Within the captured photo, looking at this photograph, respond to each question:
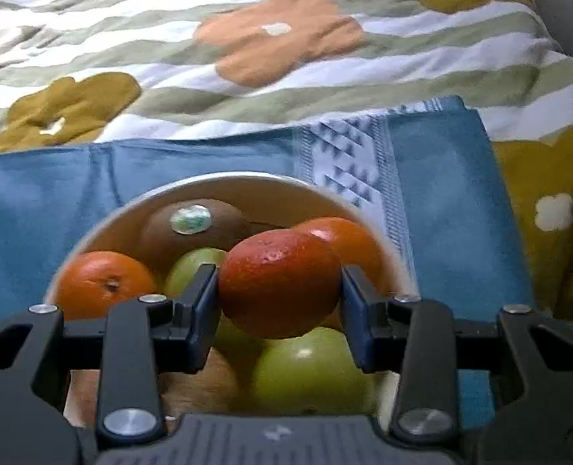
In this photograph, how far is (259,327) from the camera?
0.416ft

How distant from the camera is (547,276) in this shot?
494mm

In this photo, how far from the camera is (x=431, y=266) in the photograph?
28.7cm

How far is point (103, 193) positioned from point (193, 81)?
17.19 inches

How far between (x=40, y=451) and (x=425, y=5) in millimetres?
918

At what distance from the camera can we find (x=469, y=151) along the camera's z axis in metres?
0.33

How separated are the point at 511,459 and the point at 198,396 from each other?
0.16m

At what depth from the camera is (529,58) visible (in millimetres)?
648

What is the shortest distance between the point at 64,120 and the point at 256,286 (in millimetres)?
718

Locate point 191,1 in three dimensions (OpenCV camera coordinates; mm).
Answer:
(-189, -454, 907)

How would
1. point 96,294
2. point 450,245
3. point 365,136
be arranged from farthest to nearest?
point 365,136, point 450,245, point 96,294

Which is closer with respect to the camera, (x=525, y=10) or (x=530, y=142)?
(x=530, y=142)

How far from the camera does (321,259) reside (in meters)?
0.12

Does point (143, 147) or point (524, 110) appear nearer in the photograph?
point (143, 147)

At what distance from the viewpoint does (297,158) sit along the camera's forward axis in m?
0.36

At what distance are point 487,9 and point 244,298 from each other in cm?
81.1

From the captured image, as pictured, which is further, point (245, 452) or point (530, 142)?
point (530, 142)

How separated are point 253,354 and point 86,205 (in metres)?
0.20

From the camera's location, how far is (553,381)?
0.214 ft

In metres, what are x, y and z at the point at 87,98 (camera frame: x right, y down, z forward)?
(-0.317, -0.207, 0.738)

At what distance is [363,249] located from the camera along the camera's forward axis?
241 millimetres

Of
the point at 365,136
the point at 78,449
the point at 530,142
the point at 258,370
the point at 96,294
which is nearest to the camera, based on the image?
the point at 78,449

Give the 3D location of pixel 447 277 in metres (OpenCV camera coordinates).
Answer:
(0.092, 0.027, 0.280)
